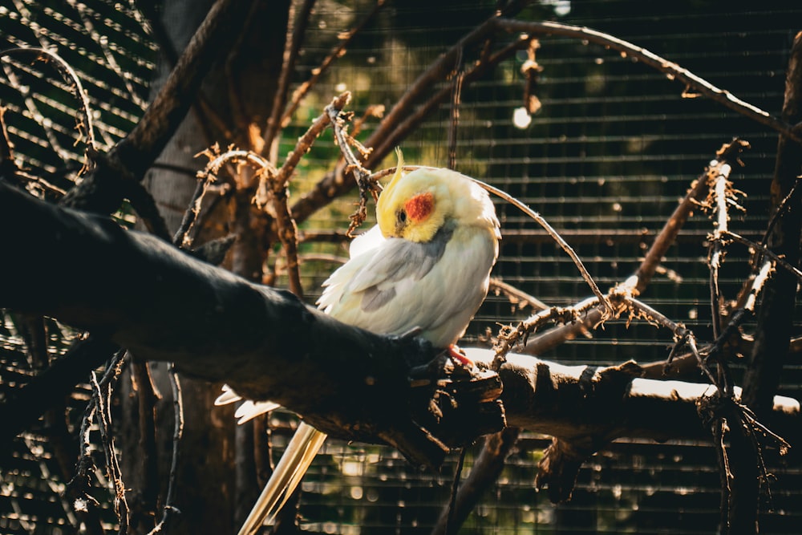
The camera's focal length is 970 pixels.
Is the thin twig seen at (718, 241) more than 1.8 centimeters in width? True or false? False
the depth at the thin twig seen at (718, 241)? Around 61.1 centimeters
